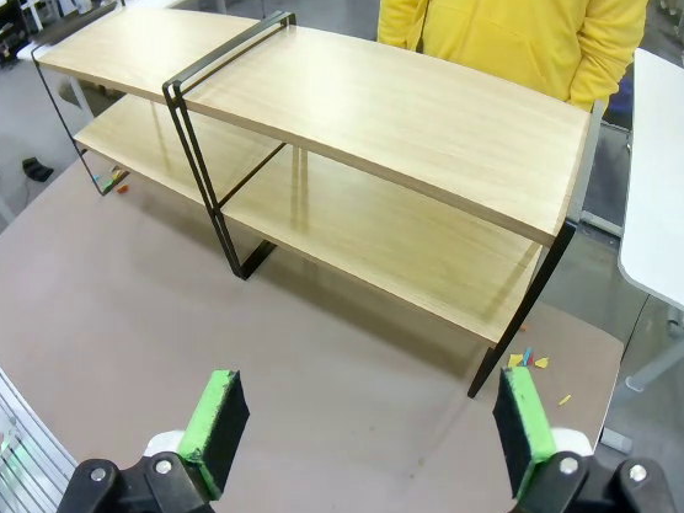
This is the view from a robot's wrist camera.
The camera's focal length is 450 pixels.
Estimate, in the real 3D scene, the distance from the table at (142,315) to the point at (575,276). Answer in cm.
It's about 150.2 cm.

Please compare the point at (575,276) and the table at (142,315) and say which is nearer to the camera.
The table at (142,315), by the look of it.

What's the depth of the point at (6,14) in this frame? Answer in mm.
It's roughly 2930 mm from the lens.

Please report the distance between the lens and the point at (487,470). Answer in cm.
47.8 cm, roughly.

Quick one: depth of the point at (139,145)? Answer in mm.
657 mm from the camera.

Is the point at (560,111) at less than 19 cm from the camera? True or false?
false

